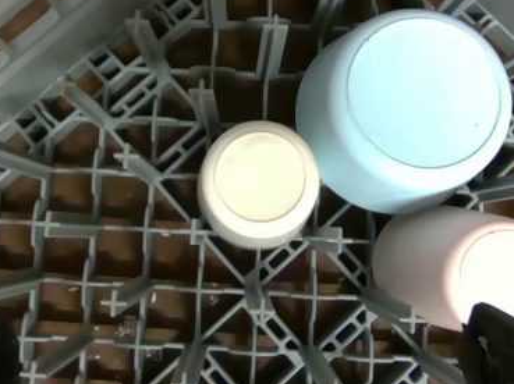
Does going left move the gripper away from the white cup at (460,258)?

Yes

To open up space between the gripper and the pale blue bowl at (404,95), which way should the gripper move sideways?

Left

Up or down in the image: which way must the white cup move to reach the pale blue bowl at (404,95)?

Up

